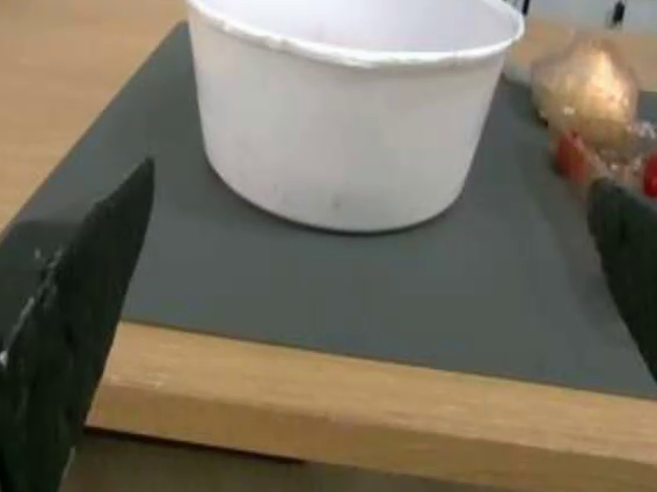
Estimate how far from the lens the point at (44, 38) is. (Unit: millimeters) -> 519 mm
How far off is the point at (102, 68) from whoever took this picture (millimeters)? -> 486 mm
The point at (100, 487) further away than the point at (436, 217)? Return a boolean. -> True
